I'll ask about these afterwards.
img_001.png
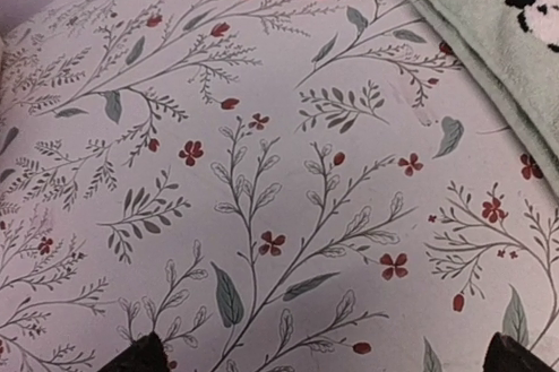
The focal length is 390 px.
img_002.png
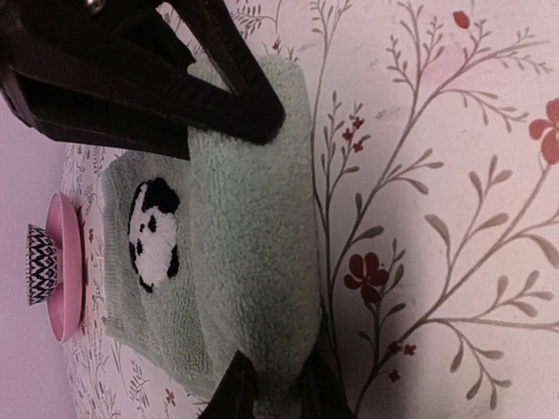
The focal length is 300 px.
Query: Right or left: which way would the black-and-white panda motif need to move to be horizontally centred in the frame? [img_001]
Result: left
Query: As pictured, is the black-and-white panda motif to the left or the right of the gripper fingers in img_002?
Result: left
